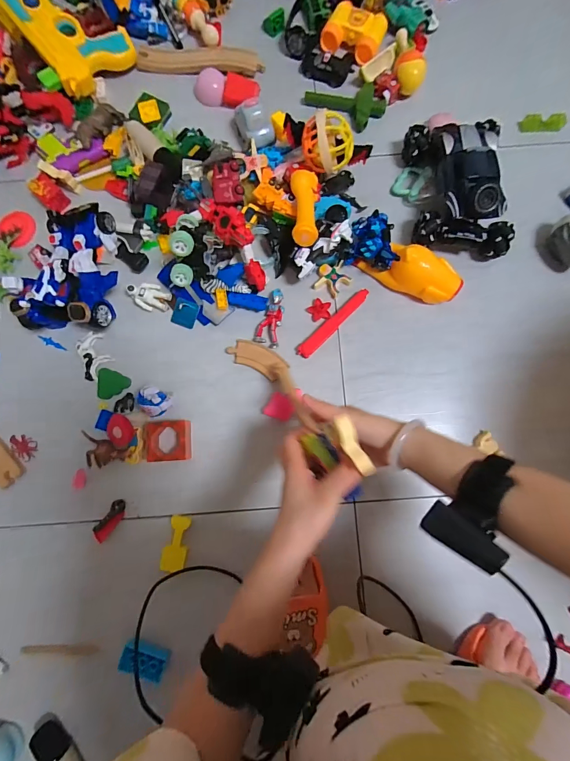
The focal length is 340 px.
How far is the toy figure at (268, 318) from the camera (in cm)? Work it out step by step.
Endpoints: (278, 289), (269, 346)
True size ~ 9.6 cm
Size in the image = sqrt((278 - 269)**2 + (346 - 289)**2) = 58 px
Depth = focal length * true size / size in the image = 340 * 9.6 / 58 = 56.3 cm
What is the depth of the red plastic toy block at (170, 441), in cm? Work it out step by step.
Endpoints: (143, 441), (191, 441)
True size ~ 7.4 cm
Size in the image = 191 - 143 = 48 px
Depth = focal length * true size / size in the image = 340 * 7.4 / 48 = 52.4 cm
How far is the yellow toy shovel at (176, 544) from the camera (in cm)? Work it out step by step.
Endpoints: (178, 515), (172, 573)
True size ~ 8.8 cm
Size in the image = sqrt((178 - 172)**2 + (573 - 515)**2) = 58 px
Depth = focal length * true size / size in the image = 340 * 8.8 / 58 = 51.6 cm
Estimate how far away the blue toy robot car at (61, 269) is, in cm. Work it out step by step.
Endpoints: (54, 211), (54, 329)
True size ~ 18.5 cm
Size in the image = 329 - 211 = 118 px
Depth = focal length * true size / size in the image = 340 * 18.5 / 118 = 53.3 cm
